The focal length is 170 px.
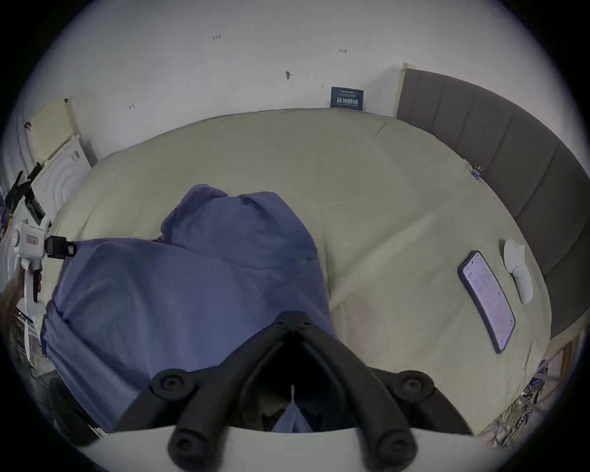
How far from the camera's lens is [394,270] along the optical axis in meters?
0.180

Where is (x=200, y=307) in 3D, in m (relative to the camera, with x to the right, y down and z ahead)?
(-0.095, 0.071, 0.150)

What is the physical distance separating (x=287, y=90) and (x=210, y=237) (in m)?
0.886

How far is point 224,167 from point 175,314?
0.939 ft

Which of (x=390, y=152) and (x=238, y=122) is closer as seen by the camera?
(x=390, y=152)

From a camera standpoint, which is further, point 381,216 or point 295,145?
point 295,145

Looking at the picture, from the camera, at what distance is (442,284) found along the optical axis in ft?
0.536

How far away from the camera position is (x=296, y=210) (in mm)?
237

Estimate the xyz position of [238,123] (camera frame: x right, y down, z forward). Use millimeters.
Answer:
(-217, -437, 563)

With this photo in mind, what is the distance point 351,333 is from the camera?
0.145 metres

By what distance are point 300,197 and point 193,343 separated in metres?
0.229

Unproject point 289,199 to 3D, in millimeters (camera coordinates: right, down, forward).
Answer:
(-8, -53, 251)

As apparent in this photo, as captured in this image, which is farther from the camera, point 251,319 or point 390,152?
point 390,152

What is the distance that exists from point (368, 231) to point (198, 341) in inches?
9.10

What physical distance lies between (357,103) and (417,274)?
953 mm

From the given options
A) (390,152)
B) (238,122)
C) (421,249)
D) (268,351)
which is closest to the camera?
(268,351)

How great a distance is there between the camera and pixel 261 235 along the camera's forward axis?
185 millimetres

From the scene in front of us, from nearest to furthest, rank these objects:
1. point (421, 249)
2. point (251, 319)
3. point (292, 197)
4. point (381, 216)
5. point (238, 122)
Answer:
1. point (251, 319)
2. point (421, 249)
3. point (381, 216)
4. point (292, 197)
5. point (238, 122)

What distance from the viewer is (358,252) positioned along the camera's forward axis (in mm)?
195

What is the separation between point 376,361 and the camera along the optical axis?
12.6 centimetres

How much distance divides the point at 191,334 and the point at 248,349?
0.381 ft

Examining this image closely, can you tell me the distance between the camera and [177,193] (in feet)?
0.910

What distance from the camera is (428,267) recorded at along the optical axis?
0.583 feet
